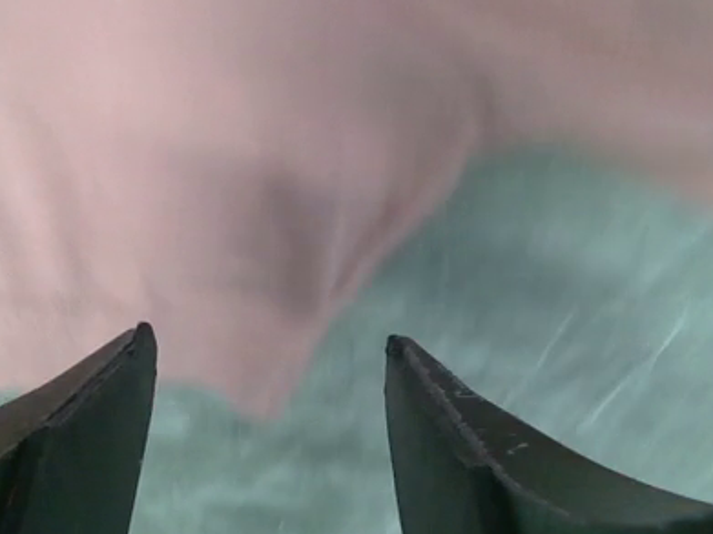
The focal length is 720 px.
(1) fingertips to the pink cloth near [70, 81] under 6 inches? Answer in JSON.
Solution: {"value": true}
